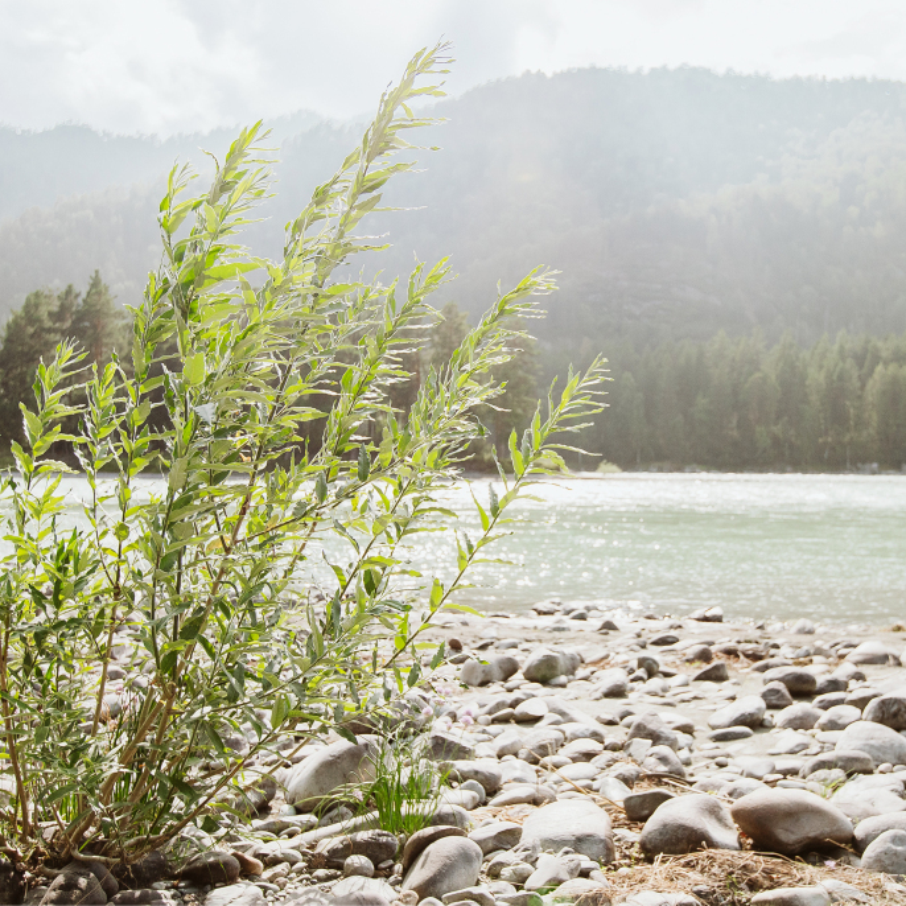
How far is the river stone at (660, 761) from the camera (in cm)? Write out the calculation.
Endpoints: (640, 764), (685, 769)
Real size ~ 28.3 cm
Size in the image = sqrt((685 - 640)**2 + (769 - 764)**2) = 45 px
Focal length ~ 790 px
Distance from the camera = focal length * real size / size in the image = 790 * 28.3 / 45 = 496.8 cm
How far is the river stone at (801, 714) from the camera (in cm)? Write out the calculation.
Endpoints: (776, 714), (819, 717)
Real size ~ 34.4 cm
Size in the image = sqrt((819 - 776)**2 + (717 - 714)**2) = 43 px
Distance from the camera = focal length * real size / size in the image = 790 * 34.4 / 43 = 632.0 cm
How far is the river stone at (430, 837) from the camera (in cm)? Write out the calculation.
Endpoints: (403, 867), (465, 830)
Real size ~ 30.0 cm
Size in the image = sqrt((465 - 403)**2 + (867 - 830)**2) = 72 px
Distance from the camera = focal length * real size / size in the image = 790 * 30.0 / 72 = 329.2 cm
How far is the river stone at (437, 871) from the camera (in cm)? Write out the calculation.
Endpoints: (403, 881), (482, 854)
Real size ~ 32.3 cm
Size in the image = sqrt((482 - 403)**2 + (881 - 854)**2) = 83 px
Distance from the camera = focal length * real size / size in the image = 790 * 32.3 / 83 = 307.4 cm
